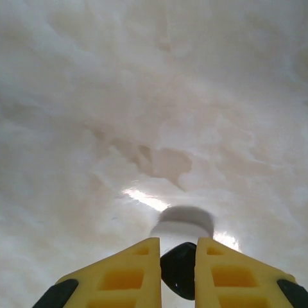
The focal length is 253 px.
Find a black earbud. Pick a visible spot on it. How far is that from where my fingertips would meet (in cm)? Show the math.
Where the fingertips would meet: at (178, 252), depth: about 9.3 cm
Black earbud: at (178, 273), depth: about 9.0 cm
Ahead = object depth - fingertip depth = 9.0 - 9.3 = -0.3 cm
Right of the fingertips: about 0.0 cm
Down from the fingertips: about 0.6 cm
Total distance = sqrt(ahead^2 + right^2 + down^2) = sqrt((-0.3)^2 + 0.0^2 + 0.6^2) = 0.7 cm
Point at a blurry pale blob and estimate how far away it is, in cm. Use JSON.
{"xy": [183, 223], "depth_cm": 18.8}
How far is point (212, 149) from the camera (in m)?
0.17
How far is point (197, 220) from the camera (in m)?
0.19
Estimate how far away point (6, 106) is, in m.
0.19
